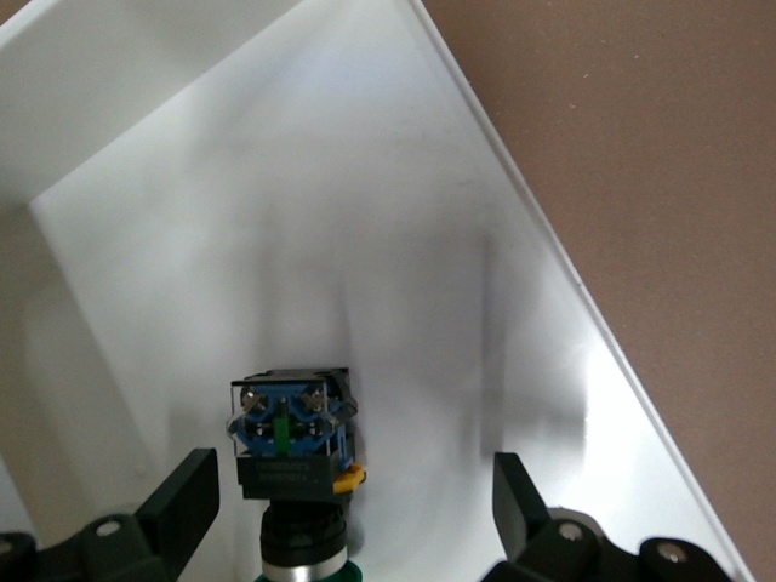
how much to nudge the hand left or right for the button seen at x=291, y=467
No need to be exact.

left: 0.02 metres

